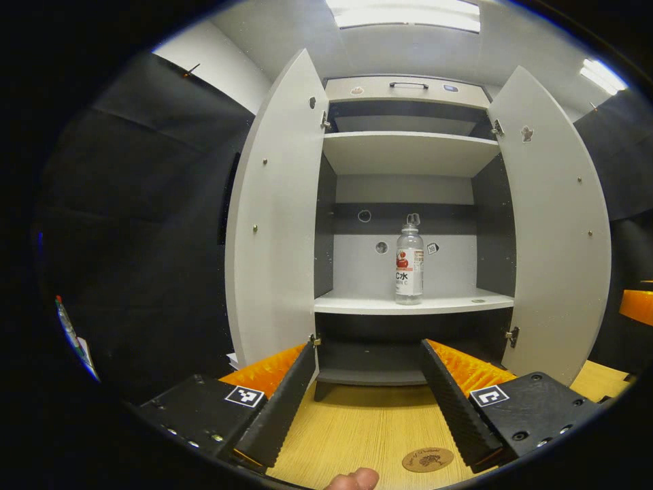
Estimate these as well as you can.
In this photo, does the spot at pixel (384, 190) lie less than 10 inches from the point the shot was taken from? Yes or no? no
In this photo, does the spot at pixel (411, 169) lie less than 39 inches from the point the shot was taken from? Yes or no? yes
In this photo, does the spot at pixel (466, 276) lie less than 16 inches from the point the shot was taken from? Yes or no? no
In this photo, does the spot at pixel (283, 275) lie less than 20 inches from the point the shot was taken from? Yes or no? yes
